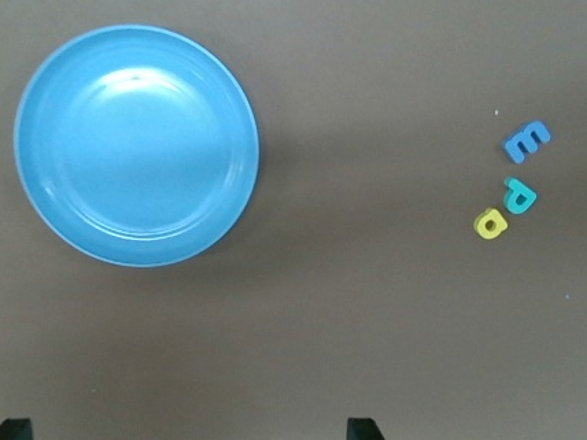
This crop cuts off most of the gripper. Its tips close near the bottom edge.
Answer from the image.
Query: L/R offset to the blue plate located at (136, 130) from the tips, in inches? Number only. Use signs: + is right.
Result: -2.5
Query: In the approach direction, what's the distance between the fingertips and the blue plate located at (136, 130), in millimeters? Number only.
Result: 289
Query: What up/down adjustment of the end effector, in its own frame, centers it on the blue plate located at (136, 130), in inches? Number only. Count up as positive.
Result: 4.7
